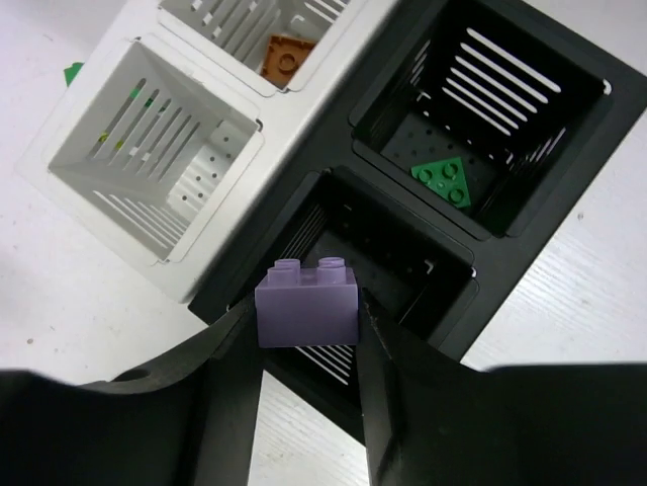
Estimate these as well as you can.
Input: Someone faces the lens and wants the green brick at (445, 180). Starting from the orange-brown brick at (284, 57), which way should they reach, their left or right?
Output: left
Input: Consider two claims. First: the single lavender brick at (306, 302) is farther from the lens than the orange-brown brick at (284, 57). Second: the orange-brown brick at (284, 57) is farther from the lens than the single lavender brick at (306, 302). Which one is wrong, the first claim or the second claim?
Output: the first claim
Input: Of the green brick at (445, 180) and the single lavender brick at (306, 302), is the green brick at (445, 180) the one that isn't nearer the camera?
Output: yes
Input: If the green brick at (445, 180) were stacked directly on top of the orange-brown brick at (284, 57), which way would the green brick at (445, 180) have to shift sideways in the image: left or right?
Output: left
